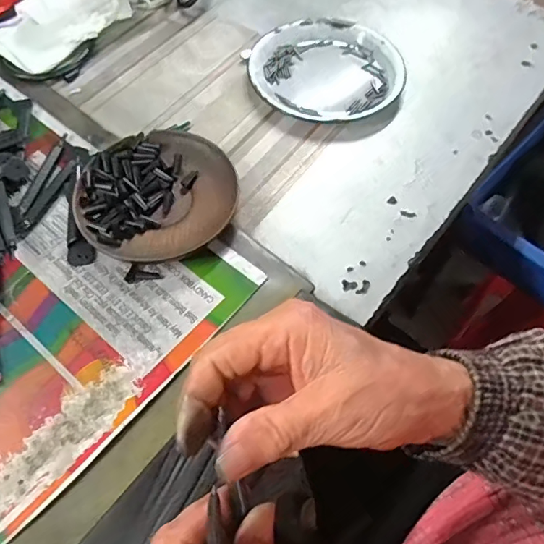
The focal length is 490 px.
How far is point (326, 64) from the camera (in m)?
0.428
